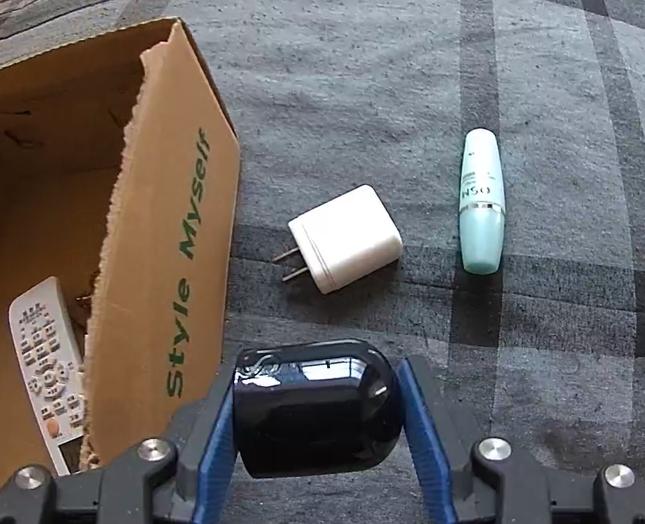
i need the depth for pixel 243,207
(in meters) 0.263
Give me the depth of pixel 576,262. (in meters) 0.223
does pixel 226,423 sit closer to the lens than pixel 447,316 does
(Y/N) Y
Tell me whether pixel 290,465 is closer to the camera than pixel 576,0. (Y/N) Y
